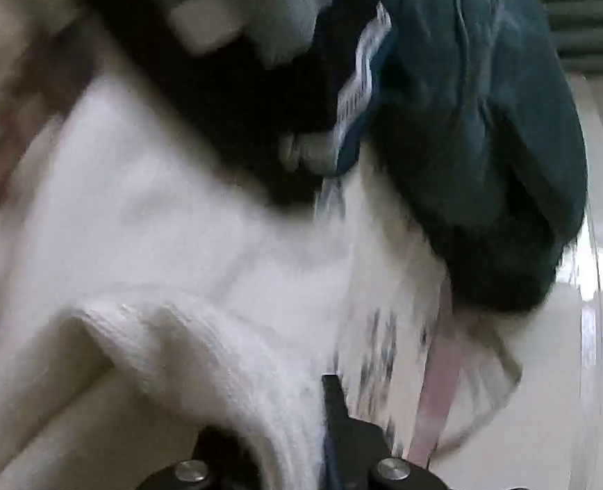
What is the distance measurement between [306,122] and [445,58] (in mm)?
367

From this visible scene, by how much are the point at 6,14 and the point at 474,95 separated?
578mm

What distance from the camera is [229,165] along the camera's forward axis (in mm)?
296

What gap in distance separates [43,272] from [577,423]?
3.372 ft

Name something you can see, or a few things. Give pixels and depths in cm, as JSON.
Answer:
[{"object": "teal garment", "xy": [477, 82], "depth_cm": 56.8}, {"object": "white knit sweater", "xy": [171, 235], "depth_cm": 24.7}]

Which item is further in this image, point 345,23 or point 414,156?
point 414,156

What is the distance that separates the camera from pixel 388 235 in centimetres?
58.9

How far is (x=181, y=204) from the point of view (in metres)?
0.258

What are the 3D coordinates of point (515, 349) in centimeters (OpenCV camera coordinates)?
(51.9, 24.3, 90.5)

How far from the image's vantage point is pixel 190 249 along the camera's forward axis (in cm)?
25.7

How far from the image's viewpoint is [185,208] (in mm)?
260

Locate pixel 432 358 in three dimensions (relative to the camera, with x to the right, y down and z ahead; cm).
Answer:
(25.1, 21.3, 75.9)

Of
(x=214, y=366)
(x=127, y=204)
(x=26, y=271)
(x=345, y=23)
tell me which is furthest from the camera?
(x=345, y=23)

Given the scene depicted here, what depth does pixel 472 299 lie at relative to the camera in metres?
0.916

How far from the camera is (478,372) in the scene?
2.761 feet

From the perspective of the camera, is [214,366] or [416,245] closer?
[214,366]

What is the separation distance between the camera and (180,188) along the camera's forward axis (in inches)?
10.21

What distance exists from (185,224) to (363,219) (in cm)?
29.4
